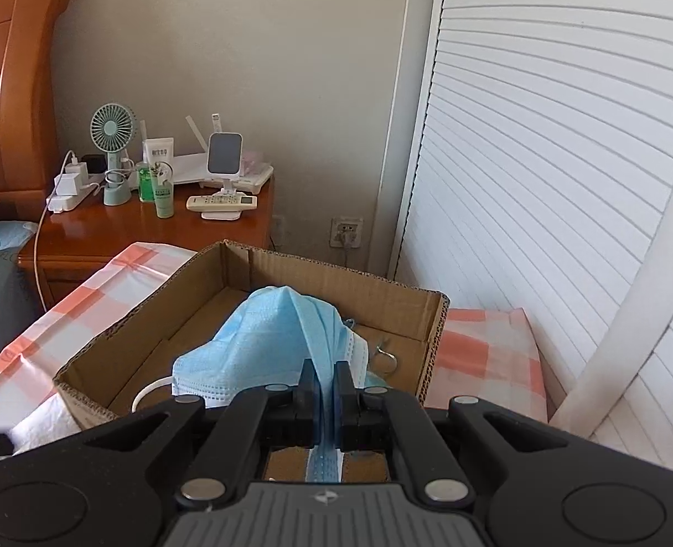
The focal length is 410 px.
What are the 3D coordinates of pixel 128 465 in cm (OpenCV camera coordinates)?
(-3.8, 3.5, 6.2)

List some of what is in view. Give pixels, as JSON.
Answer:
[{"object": "blue face mask", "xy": [279, 338]}, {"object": "open cardboard box", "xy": [429, 338]}]

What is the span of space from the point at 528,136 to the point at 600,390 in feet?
1.105

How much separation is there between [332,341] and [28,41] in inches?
36.30

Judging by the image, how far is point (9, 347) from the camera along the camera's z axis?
0.352m

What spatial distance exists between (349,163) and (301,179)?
4.95 inches

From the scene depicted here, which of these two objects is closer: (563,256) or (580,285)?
(580,285)

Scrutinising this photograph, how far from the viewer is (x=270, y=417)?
9.4 cm

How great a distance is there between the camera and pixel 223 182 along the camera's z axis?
0.836 meters

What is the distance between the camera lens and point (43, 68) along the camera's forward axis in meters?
0.622

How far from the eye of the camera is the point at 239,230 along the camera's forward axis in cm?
71.8

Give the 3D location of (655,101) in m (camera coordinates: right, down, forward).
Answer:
(0.280, -0.150, 0.257)

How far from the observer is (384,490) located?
6.2cm

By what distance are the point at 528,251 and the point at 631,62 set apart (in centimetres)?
27.5

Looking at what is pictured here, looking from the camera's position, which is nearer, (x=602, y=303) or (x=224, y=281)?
(x=602, y=303)

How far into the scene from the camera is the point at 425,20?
2.592ft

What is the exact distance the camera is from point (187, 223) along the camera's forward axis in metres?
0.723

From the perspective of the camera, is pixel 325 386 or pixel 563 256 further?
pixel 563 256
